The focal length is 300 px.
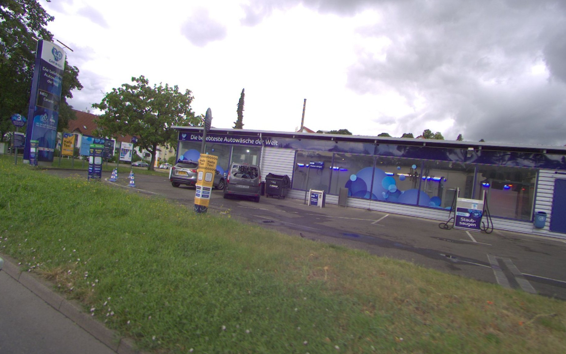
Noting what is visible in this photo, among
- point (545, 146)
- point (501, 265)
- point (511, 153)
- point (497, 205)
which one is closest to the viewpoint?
point (501, 265)

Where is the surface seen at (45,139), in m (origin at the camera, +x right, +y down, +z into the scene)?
(-14.61, -2.23, 18.96)

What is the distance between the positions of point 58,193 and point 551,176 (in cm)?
1886

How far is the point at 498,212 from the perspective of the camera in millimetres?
18136

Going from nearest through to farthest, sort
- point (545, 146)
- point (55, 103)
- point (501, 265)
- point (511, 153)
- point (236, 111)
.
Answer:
point (501, 265)
point (545, 146)
point (511, 153)
point (55, 103)
point (236, 111)

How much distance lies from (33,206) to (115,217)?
1572 mm

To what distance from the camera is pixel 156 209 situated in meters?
7.16

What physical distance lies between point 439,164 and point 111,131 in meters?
31.6

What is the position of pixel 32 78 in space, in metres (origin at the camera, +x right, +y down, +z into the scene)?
(-17.84, -6.75, 22.04)

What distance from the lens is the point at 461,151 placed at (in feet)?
50.6

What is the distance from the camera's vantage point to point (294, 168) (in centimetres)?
1942

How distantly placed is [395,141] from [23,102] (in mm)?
25313

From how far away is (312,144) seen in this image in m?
19.0

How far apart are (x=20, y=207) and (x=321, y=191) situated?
42.6ft

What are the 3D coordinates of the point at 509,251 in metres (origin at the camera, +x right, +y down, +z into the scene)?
(7.20, 2.28, 9.45)

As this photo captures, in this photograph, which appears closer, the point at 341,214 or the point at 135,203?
the point at 135,203

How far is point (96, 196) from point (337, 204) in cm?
1337

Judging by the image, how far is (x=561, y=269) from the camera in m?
7.46

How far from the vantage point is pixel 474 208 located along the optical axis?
1326cm

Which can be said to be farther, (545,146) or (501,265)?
(545,146)

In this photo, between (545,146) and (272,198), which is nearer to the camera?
(545,146)

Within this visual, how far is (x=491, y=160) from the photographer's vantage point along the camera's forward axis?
48.7 ft

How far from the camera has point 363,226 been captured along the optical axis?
11034 mm
